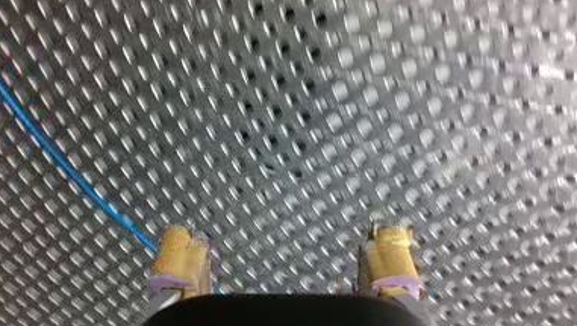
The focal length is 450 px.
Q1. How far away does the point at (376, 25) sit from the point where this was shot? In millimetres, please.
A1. The point at (376, 25) sits about 281 mm away.

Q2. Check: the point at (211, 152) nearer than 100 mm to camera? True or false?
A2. False.

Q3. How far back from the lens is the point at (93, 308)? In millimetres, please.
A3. Close to 364 mm.

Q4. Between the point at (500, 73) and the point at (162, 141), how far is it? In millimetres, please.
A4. The distance is about 222 mm.

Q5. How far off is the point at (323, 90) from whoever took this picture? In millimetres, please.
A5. The camera is 295 mm from the point at (323, 90).

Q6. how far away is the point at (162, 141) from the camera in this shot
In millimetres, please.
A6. Depth: 318 mm.

